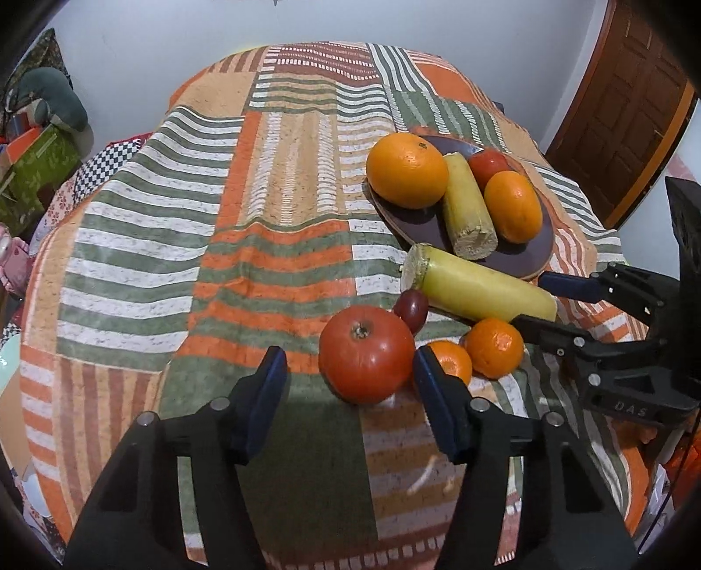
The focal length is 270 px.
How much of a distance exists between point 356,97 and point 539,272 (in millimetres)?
326

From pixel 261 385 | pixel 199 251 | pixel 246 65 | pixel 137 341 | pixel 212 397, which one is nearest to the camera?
pixel 261 385

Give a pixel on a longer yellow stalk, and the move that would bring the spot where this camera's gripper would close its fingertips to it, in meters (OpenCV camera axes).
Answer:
(478, 290), offset (0.076, -0.031, 0.019)

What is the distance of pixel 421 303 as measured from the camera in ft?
0.49

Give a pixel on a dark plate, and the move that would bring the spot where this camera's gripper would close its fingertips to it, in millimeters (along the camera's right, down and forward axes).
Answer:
(421, 222), offset (57, -84, 79)

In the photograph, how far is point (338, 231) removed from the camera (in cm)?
19.1

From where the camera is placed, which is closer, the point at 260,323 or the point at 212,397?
the point at 212,397

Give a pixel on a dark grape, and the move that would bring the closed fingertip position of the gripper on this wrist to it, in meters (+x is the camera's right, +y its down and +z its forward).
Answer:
[412,309], offset (0.034, -0.020, 0.017)

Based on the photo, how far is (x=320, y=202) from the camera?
21.0 centimetres

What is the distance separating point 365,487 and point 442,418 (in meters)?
0.07

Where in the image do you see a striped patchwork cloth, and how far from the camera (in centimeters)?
(263,246), 18.3 centimeters

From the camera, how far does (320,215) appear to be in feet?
0.66

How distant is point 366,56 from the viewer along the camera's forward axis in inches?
15.42

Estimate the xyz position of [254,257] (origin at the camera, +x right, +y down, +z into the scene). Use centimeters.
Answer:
(-6.5, -1.7, 17.3)

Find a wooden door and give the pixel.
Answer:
[622, 101]

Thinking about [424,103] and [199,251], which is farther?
[424,103]

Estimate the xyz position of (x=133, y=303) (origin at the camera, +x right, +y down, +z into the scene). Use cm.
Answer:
(-15.3, 1.5, 14.4)

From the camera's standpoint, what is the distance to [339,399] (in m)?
0.13

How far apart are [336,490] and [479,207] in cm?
20.7

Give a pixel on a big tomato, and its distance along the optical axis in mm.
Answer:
(366, 353), 114 mm

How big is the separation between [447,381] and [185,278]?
0.559ft

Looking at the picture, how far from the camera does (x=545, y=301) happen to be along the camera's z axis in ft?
0.47

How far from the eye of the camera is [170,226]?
0.17 metres
